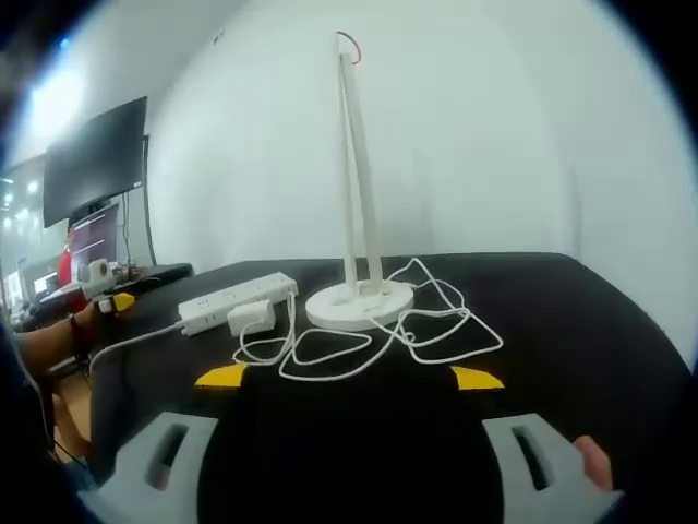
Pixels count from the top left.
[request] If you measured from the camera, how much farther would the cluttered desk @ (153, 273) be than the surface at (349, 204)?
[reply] approx. 852 millimetres
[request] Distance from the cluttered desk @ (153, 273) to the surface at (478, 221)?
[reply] approx. 1779 millimetres
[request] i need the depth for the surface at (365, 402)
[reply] approx. 133 millimetres
